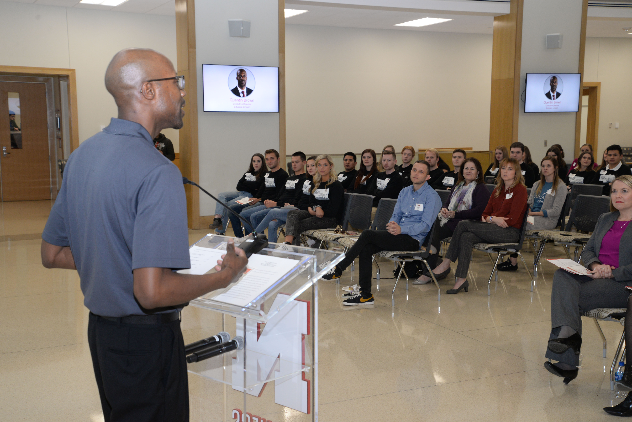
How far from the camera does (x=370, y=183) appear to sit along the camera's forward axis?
7387 millimetres

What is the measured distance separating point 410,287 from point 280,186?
2673 millimetres

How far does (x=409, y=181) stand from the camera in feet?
25.1

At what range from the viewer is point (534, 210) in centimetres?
652

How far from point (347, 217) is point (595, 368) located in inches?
128

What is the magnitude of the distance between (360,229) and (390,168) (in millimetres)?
1320

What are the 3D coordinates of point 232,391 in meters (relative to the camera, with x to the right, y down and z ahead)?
(-0.32, 0.69, 2.11)

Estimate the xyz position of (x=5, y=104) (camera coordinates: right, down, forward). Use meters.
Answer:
(-6.57, -2.25, 11.61)

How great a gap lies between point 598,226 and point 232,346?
2700 millimetres

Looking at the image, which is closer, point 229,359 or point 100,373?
point 100,373

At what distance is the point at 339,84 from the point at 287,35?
1.61 meters

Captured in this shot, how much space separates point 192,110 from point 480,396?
6.21 m

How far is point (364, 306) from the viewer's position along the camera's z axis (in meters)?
4.71

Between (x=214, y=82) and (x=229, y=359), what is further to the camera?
(x=214, y=82)

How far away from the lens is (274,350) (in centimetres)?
200

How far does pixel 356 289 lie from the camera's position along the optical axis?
16.4ft

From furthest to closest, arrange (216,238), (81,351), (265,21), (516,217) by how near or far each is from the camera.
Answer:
(265,21) > (516,217) > (81,351) > (216,238)

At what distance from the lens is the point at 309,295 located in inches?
78.8

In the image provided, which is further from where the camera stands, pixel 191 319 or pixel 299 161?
pixel 299 161

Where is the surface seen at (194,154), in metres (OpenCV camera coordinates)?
(-1.79, -0.84, 8.07)

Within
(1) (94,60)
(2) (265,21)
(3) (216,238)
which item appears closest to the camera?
(3) (216,238)

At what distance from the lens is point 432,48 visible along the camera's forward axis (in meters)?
13.5

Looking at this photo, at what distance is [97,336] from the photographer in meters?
1.49
